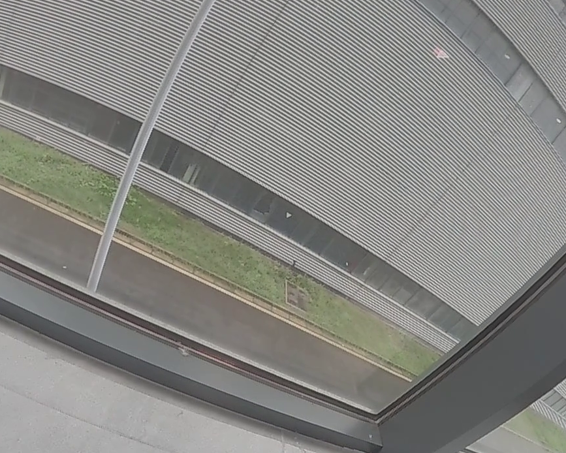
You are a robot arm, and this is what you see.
Q: In the actual world, pixel (356, 207) is how far from pixel (360, 403) (millimetres)?
A: Around 411 millimeters
Q: Pixel (360, 403) farther than pixel (336, 173) by (millimetres)?
A: Around 165 millimeters
Q: How much is the distance from pixel (138, 357) to pixel (266, 183) (millimetres)?
A: Around 312 millimeters
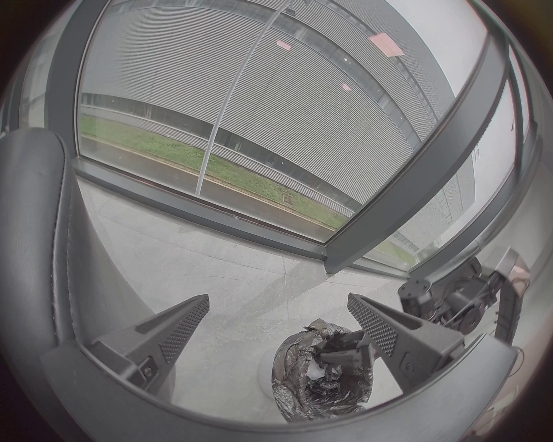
Q: In the actual world, pixel (203, 260) is how far from pixel (203, 242) (millimetres)?
A: Around 64 millimeters
Q: Pixel (203, 244) farther than pixel (193, 112) by (millimetres)?
A: Around 135 millimeters
Q: How much is the distance from pixel (210, 278) to pixel (356, 181) (millimetres)?
A: Around 601 millimeters
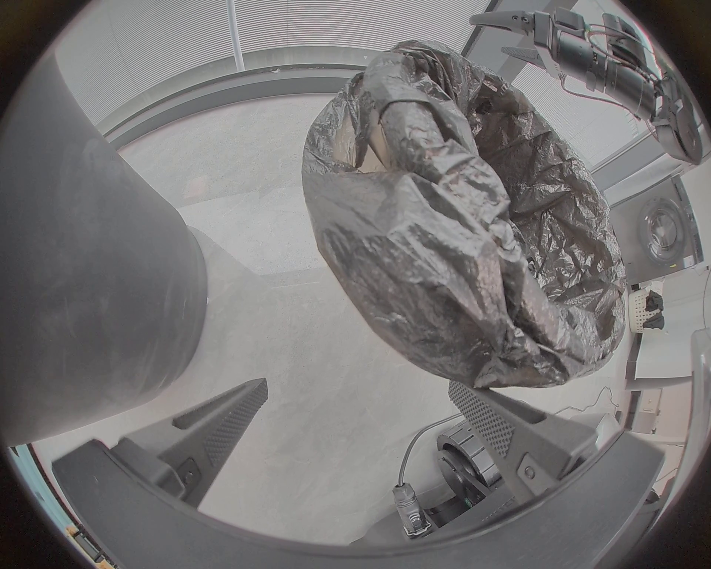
Q: In the actual world, pixel (283, 152) is how far from pixel (299, 248) (millimetres)?
A: Around 216 millimeters
Q: Pixel (283, 152) farther than pixel (212, 360) by (millimetres)?
A: Around 85 millimeters
Q: How much is the distance from pixel (312, 400) to pixel (298, 450) (millimetres)?
A: Around 90 millimeters
